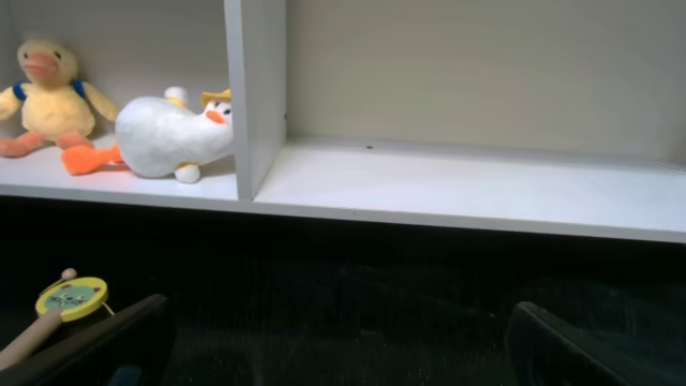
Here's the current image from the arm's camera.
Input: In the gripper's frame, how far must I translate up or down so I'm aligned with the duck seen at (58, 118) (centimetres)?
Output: The up/down offset of the duck seen at (58, 118) from the tool axis, in gripper coordinates, is 3.1 centimetres down.
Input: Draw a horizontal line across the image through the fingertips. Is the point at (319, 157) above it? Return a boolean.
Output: True.
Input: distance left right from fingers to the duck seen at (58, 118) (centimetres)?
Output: 31.3 centimetres left to line up with the duck seen at (58, 118).
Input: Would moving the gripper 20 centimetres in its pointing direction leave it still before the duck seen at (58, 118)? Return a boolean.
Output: True
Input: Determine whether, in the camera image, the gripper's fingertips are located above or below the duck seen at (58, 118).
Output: The gripper's fingertips appear below the duck seen at (58, 118) in the camera image.
